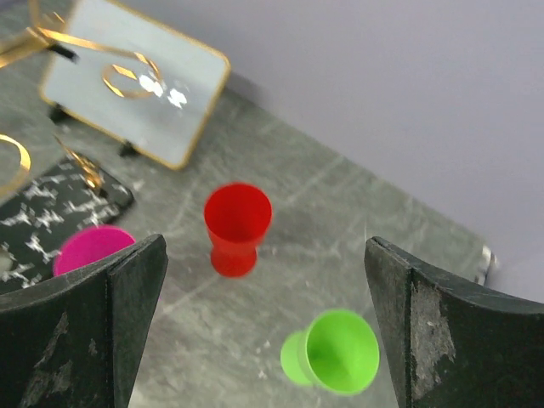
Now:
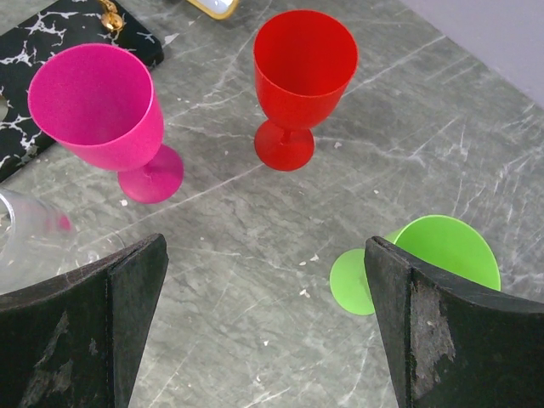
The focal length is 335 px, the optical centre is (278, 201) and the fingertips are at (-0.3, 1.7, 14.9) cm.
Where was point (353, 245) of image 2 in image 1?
[294, 328]
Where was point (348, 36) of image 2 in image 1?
[265, 198]
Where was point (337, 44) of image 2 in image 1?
[259, 205]
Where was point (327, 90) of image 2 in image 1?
[256, 236]
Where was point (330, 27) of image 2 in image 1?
[253, 194]
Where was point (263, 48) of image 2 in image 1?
[209, 213]
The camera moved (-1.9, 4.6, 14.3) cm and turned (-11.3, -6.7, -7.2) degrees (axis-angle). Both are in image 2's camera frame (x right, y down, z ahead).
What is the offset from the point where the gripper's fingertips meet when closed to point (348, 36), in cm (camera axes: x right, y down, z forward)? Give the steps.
Match in image 1: (265, 198)
Lens distortion: small
Corrected for the turn = (265, 198) rotated by (11.3, 6.7, 7.2) degrees = (309, 132)
Disparity in y = 132 − 36 = 96 px
Pixels from centre = 132 − 201 = -69 px
Depth = (focal length × move down − pixels from centre × move ahead) / disparity = (335 × 4.6 − (-69) × 14.3) / 96 = (1541 − (-986.7)) / 96 = 2527.7 / 96 = 26.3 cm
Right of the camera ≈ 5.5 cm
Down from the camera ≈ -13.2 cm
From the fingertips = (right, down, depth) − fingertips = (5.5, -13.2, 26.3) − (-0.3, 1.7, 14.9) = (5.8, -14.9, 11.4) cm
Between the fingers? no
